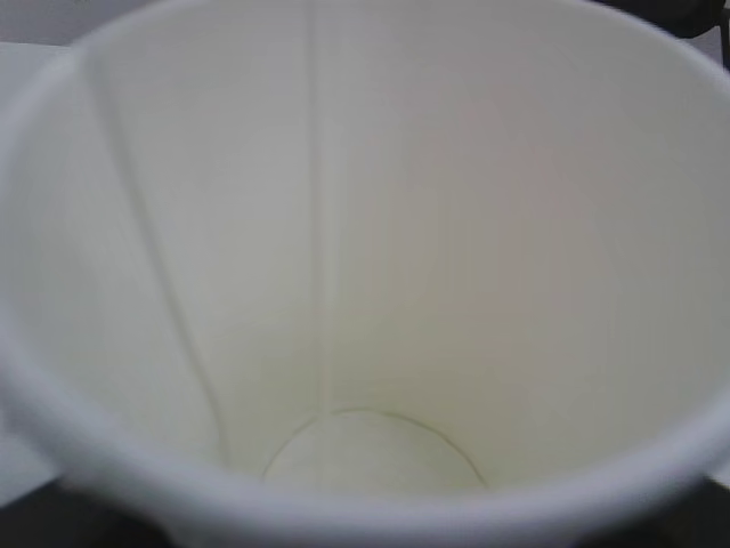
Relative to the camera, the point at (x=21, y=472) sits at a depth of 19.4 centimetres.
